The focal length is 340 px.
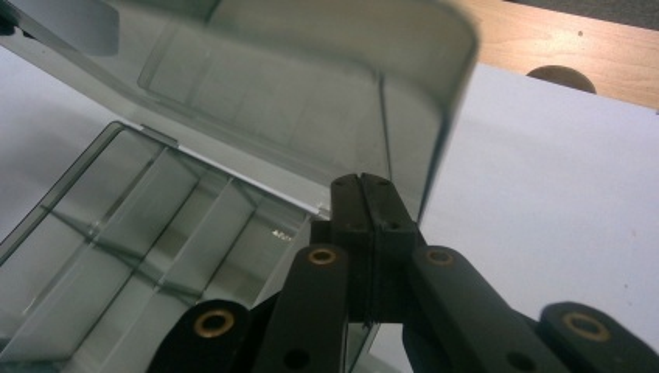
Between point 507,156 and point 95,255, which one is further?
point 507,156

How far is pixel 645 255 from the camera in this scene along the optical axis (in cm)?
17.9

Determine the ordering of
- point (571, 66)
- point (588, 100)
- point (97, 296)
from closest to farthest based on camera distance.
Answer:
1. point (97, 296)
2. point (588, 100)
3. point (571, 66)

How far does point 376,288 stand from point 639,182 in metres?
0.21

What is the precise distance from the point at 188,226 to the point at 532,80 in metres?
0.26

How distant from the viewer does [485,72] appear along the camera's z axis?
24.3cm

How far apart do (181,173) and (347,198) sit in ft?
0.52

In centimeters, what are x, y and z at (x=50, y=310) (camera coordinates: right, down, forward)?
(-14.2, 6.3, 17.1)

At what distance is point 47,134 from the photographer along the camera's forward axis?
10.74 inches

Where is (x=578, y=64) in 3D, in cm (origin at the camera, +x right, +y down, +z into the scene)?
(19.4, -9.4, 26.0)

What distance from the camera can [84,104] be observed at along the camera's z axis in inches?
11.13

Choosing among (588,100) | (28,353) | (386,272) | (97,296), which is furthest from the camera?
(588,100)

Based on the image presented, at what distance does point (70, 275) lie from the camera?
0.570 ft

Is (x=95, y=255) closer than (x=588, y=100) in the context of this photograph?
Yes

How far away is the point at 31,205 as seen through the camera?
0.24 metres

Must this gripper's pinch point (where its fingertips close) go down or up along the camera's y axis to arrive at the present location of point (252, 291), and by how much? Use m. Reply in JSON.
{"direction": "down", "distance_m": 0.055}

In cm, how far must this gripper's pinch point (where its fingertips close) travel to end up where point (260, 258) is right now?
11.1

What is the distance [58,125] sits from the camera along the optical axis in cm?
27.6

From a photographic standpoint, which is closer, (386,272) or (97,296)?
(386,272)

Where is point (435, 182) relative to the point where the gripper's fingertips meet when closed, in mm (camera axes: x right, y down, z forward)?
(59, -9, 101)

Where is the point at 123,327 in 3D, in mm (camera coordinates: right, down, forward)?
(-121, 83, 197)

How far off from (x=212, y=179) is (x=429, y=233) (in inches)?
5.82

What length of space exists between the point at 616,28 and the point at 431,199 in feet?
0.73

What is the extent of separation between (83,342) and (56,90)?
0.728ft

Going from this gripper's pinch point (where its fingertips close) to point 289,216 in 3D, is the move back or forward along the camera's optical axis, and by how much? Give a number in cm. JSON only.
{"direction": "forward", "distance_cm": 10.0}

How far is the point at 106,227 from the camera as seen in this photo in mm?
182

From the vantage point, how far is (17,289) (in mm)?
198
